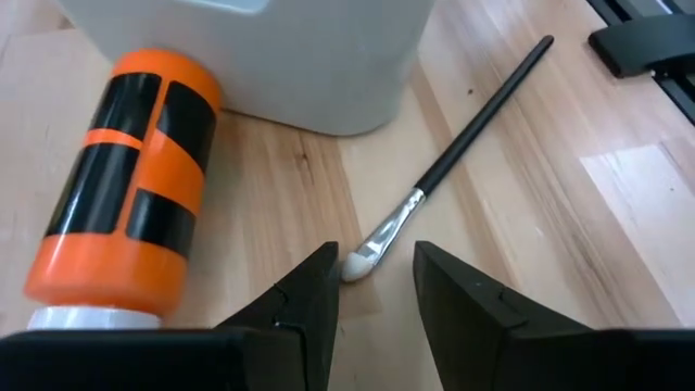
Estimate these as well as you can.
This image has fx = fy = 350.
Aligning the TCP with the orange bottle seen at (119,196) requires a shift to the left.
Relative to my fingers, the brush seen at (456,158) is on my right.
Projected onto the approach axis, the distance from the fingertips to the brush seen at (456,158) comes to 1 inch.
